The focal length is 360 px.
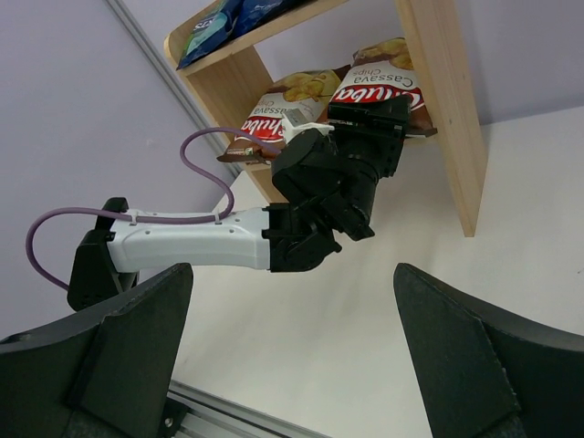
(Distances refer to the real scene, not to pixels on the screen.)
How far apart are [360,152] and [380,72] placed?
0.587ft

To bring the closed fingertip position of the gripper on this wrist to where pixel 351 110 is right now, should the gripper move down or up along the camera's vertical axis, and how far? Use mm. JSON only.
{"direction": "up", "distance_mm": 156}

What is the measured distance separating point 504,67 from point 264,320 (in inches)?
27.50

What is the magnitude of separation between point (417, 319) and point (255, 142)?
54.5cm

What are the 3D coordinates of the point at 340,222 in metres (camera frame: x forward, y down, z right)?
(0.394, -0.001, 0.050)

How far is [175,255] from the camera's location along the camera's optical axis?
1.342ft

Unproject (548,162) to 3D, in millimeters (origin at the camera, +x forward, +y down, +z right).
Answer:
(636, -108, 456)

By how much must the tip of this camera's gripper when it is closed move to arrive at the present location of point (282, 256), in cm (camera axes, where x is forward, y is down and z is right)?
(26.2, 2.0, -1.3)

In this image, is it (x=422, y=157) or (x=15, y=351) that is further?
(x=422, y=157)

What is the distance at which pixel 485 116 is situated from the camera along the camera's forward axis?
80.0 cm

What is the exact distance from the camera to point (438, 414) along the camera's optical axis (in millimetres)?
104

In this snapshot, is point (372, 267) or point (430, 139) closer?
point (430, 139)

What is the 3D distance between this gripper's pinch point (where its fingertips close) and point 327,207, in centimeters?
23.8

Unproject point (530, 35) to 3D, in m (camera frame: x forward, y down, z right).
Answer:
(0.656, -0.349, 0.437)

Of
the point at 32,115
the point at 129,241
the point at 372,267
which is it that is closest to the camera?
the point at 129,241

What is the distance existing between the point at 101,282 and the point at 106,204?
95 millimetres

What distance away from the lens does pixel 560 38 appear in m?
0.64

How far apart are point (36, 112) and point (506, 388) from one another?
101.4 cm

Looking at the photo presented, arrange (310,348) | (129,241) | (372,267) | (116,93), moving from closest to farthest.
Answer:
(129,241), (310,348), (372,267), (116,93)

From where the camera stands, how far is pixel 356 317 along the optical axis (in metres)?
0.60

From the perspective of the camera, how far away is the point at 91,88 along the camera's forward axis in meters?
0.90

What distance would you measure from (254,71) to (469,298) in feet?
2.38

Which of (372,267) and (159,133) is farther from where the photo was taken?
(159,133)

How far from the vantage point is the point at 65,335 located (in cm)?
7.5

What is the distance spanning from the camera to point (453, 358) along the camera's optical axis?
9.4 centimetres

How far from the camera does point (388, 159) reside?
44.7 cm

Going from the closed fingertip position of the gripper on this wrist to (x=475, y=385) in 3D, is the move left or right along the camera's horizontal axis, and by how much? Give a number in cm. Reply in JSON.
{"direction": "right", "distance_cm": 4.4}
